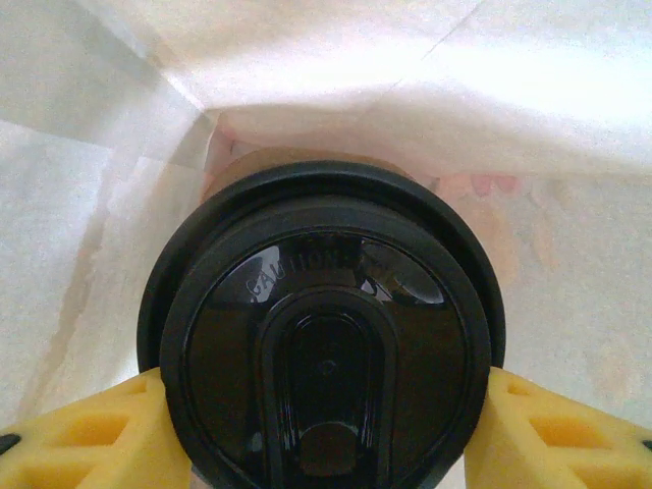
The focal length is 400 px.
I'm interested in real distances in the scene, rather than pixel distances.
<question>How much is the distance from the spot at pixel 400,386 to the spot at pixel 330,176?</question>
<answer>The distance is about 1.8 in.</answer>
<question>Report the depth value at the spot at pixel 248,310.</question>
<answer>It's 3.1 in away.</answer>
<question>What's the z-distance of the spot at pixel 308,280 from the camera?</question>
<answer>Depth: 3.1 in.</answer>
<question>Give the 3D distance separating the spot at pixel 248,310 and the spot at pixel 569,402.</question>
<answer>Best guess: 2.5 in.</answer>
<question>The spot at pixel 330,176 — depth?</question>
<answer>The spot at pixel 330,176 sits about 3.3 in away.</answer>
<question>How far are the spot at pixel 308,280 and the spot at pixel 283,234 from each other?</question>
<answer>About 0.4 in apart.</answer>
<question>What's the camera depth reading for the spot at pixel 569,402?</question>
<answer>2.9 in or so.</answer>
<question>From where this photo was taken, how far away is the spot at pixel 283,234?</question>
<answer>Approximately 3.0 in.</answer>
